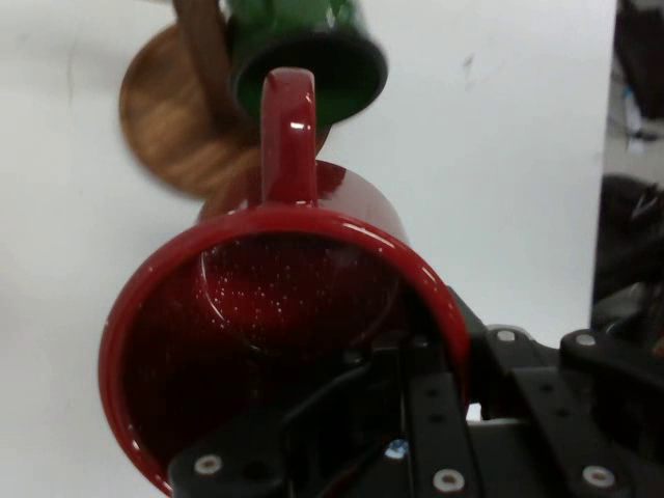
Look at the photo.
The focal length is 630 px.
The spot at pixel (197, 331) lies at roughly 8.2 inches from the camera.
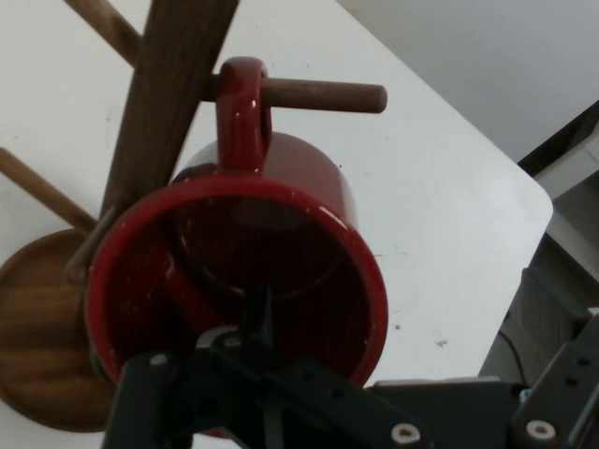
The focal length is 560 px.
The spot at pixel (68, 126) lies at roughly 18.3 inches from the camera.
